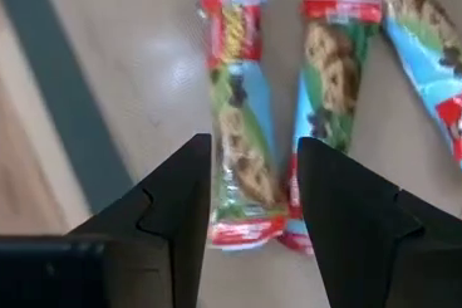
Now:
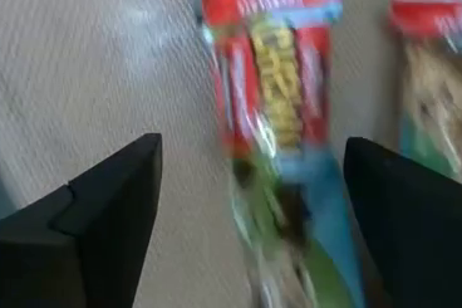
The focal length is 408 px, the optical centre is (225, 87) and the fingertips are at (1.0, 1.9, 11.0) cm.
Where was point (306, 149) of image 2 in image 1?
[245, 60]
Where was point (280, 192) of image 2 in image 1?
[231, 83]
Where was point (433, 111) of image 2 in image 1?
[315, 52]
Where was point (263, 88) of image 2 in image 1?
[226, 34]
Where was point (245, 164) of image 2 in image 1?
[215, 70]
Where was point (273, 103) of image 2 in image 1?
[230, 40]
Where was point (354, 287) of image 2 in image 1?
[267, 130]
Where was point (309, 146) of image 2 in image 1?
[246, 59]
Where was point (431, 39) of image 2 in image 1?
[319, 18]
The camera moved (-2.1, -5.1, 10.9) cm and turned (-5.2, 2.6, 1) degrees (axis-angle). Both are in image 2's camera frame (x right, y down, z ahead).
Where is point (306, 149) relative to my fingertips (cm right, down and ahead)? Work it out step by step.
Same point in image 1: (245, 60)
Lens distortion: small
Corrected for the turn = (245, 60) rotated by (5.2, -2.6, -1) degrees = (226, 22)
Shift in y = 22 - 149 = -127 px
Pixels from centre = 22 - 87 = -65 px
Depth = (focal length · move down - pixels from centre · move ahead) / shift = (408 · (-5.1) - (-65) · 10.9) / (-127) = (-2080.8 - (-708.5)) / (-127) = -1372.3 / (-127) = 10.8 cm
Right of the camera = (x - centre x) · depth / focal length = (306 - 225) · 10.8 / 408 = 2.1 cm
Down from the camera = (y - centre y) · depth / focal length = (149 - 87) · 10.8 / 408 = 1.6 cm
From the fingertips = (right, down, depth) - fingertips = (2.1, 1.6, 10.8) - (1.0, 1.9, 11.0) = (1.1, -0.3, -0.2) cm
Would closing now pinch that exact spot? yes
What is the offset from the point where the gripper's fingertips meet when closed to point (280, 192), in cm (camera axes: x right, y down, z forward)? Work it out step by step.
Same point in image 1: (231, 83)
Lens distortion: small
Corrected for the turn = (231, 83) rotated by (5.2, -2.6, -1) degrees = (212, 46)
Shift in y = 46 - 192 = -146 px
Pixels from centre = 46 - 87 = -41 px
Depth = (focal length · move down - pixels from centre · move ahead) / shift = (408 · (-5.1) - (-41) · 10.9) / (-146) = (-2080.8 - (-446.9)) / (-146) = -1633.9 / (-146) = 11.2 cm
Right of the camera = (x - centre x) · depth / focal length = (280 - 225) · 11.2 / 408 = 1.5 cm
Down from the camera = (y - centre y) · depth / focal length = (192 - 87) · 11.2 / 408 = 2.9 cm
From the fingertips = (right, down, depth) - fingertips = (1.5, 2.9, 11.2) - (1.0, 1.9, 11.0) = (0.5, 1.0, 0.2) cm
Would closing now pinch that exact spot? maybe
